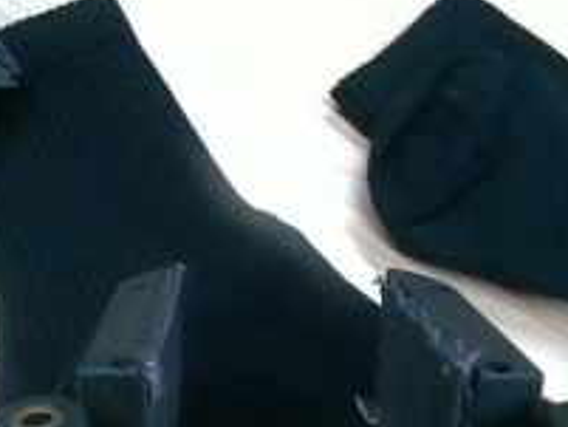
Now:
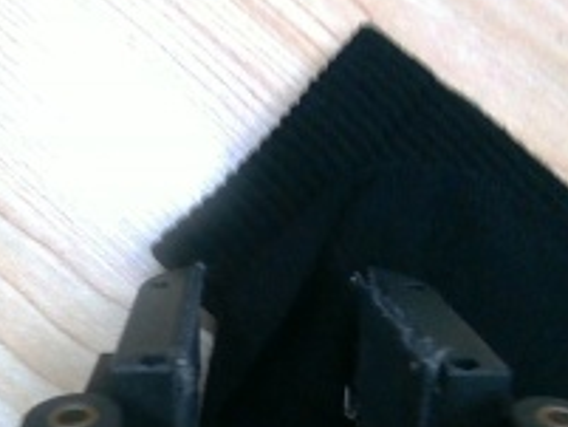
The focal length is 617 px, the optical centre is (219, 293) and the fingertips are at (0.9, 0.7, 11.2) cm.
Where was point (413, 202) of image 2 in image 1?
[495, 79]
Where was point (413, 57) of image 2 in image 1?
[490, 3]
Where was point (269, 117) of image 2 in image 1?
[397, 33]
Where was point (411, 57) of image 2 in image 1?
[488, 3]
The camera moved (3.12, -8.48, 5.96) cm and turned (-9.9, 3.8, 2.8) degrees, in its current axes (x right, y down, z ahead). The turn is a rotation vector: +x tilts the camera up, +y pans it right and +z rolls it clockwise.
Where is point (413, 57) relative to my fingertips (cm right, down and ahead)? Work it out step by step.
In image 1: (490, 3)
Lens distortion: small
Corrected for the turn = (490, 3) rotated by (9.9, -3.8, -2.8) degrees = (450, -143)
Shift in y = -143 - 57 = -200 px
Pixels from centre = -143 - 293 = -436 px
Depth = (focal length × move down - pixels from centre × move ahead) / shift = (617 × (-8.48) - (-436) × 5.96) / (-200) = (-5232.16 - (-2598.56)) / (-200) = -2633.6 / (-200) = 13.2 cm
Right of the camera = (x - centre x) × depth / focal length = (413 - 219) × 13.2 / 617 = 4.2 cm
Down from the camera = (y - centre y) × depth / focal length = (57 - 293) × 13.2 / 617 = -5.0 cm
Offset = (right, down, depth) - fingertips = (4.2, -5.0, 13.2) - (0.9, 0.7, 11.2) = (3.3, -5.7, 2.0) cm
Would the fingertips close on that exact spot? no
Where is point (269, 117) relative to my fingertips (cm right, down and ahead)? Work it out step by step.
In image 1: (397, 33)
Lens distortion: small
Corrected for the turn = (397, 33) rotated by (9.9, -3.8, -2.8) degrees = (352, -106)
Shift in y = -106 - 117 = -223 px
Pixels from centre = -106 - 293 = -399 px
Depth = (focal length × move down - pixels from centre × move ahead) / shift = (617 × (-8.48) - (-399) × 5.96) / (-223) = (-5232.16 - (-2378.04)) / (-223) = -2854.12 / (-223) = 12.8 cm
Right of the camera = (x - centre x) × depth / focal length = (269 - 219) × 12.8 / 617 = 1.0 cm
Down from the camera = (y - centre y) × depth / focal length = (117 - 293) × 12.8 / 617 = -3.7 cm
Offset = (right, down, depth) - fingertips = (1.0, -3.7, 12.8) - (0.9, 0.7, 11.2) = (0.1, -4.4, 1.6) cm
Would the fingertips close on that exact spot? no
